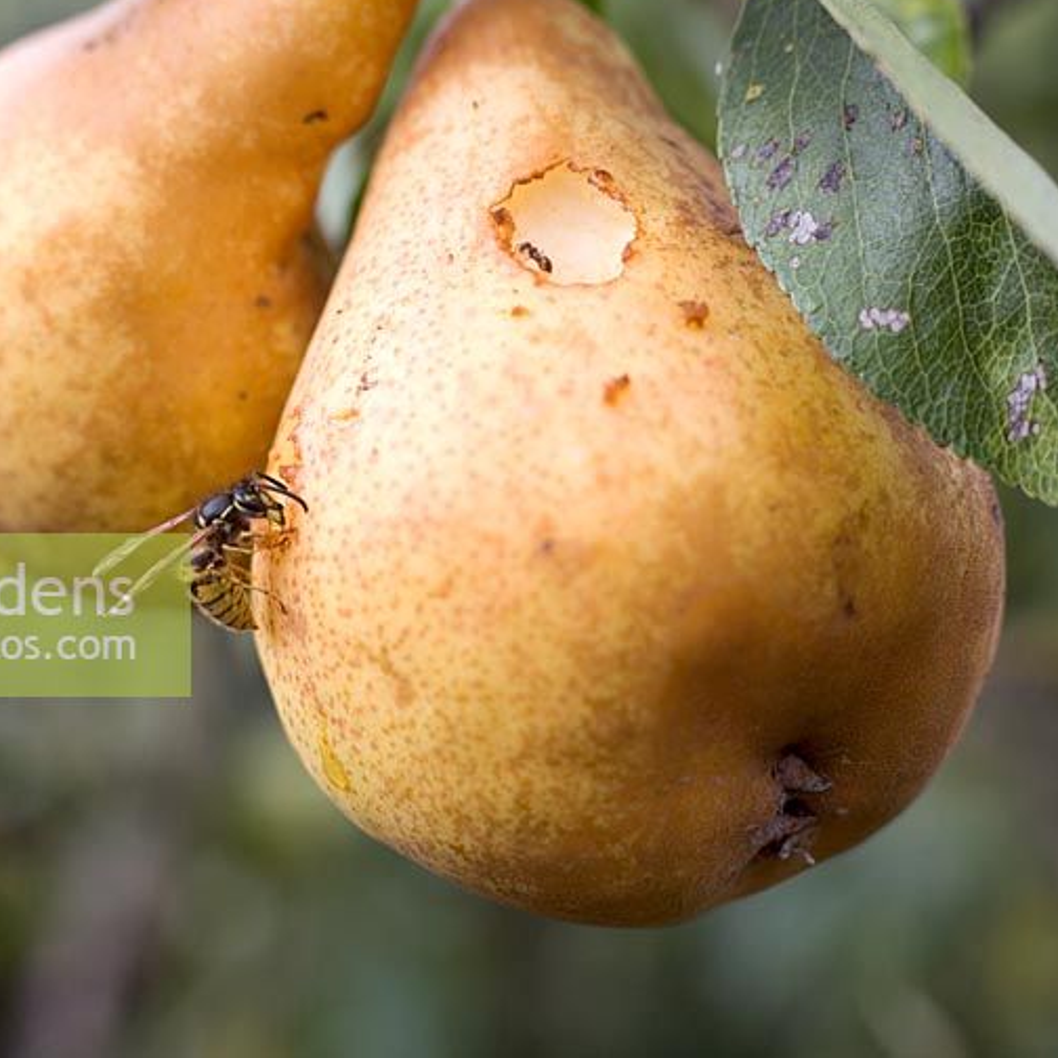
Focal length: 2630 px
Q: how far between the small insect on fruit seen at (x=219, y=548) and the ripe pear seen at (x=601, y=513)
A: 45mm
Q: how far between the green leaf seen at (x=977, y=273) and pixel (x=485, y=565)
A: 53mm
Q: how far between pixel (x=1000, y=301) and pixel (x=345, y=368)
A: 60mm
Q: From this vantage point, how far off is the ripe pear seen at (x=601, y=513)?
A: 227mm
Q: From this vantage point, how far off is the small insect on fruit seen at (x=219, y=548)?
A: 254mm
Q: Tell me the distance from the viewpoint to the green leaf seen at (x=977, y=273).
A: 240mm
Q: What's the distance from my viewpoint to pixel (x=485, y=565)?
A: 228mm
